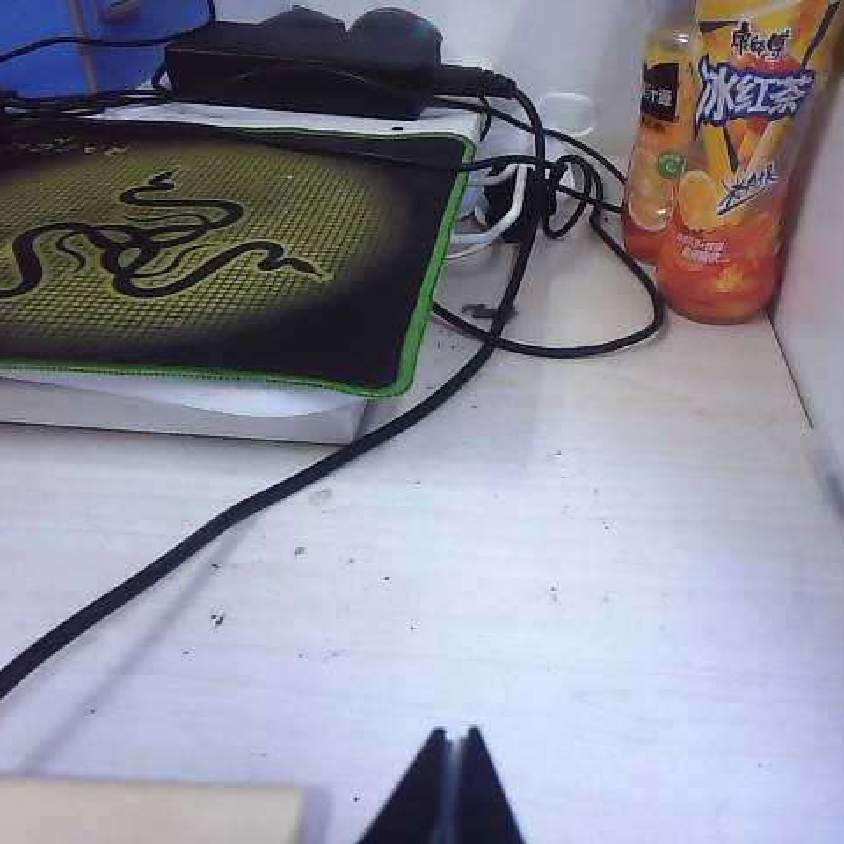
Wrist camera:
Prompt: what's the forward distance to the bottle located at (669, 80) from the fingertips along the gripper's axis
Answer in m. Leave out the unit.
Response: 0.392

Prompt: left/right + up/down from the gripper's centerline to the bottle located at (669, 80)
Answer in m. Leave out the unit. Count right and down as positive.
Response: (+0.074, -0.013)

